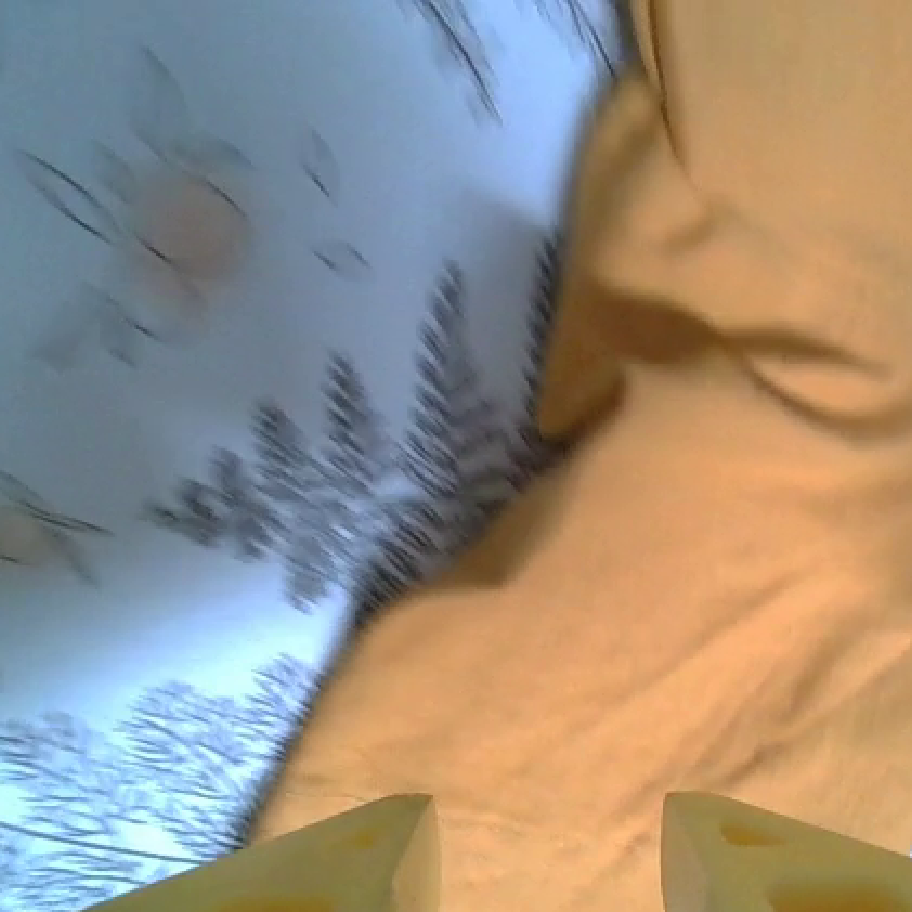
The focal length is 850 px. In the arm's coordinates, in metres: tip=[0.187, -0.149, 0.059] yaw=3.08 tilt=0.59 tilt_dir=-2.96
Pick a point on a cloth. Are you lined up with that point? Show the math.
Cloth: pixel (882, 358)
Where the gripper would land: (385, 666)
Offset right in the picture ≈ 0.114 m
Offset up in the picture ≈ 0.038 m
Picture right, in the arm's axes = (cos(yaw), sin(yaw)) = (cos(3.08), sin(3.08)) = (-0.998, 0.062)
Picture up, in the arm's axes = (-sin(yaw), cos(yaw)) = (-0.062, -0.998)
Move = offset right · picture right + offset up · picture up = 0.114 · (-0.998, 0.062) + 0.038 · (-0.062, -0.998) = (-0.116, -0.031) m
Target = tip + move = (0.187, -0.149) + (-0.116, -0.031) = (0.071, -0.180) m
Length of the move = √((-0.116)² + (-0.031)²) = 0.120 m
Lined up (within 0.02 m)? 0.120 ≥ 0.02, so no
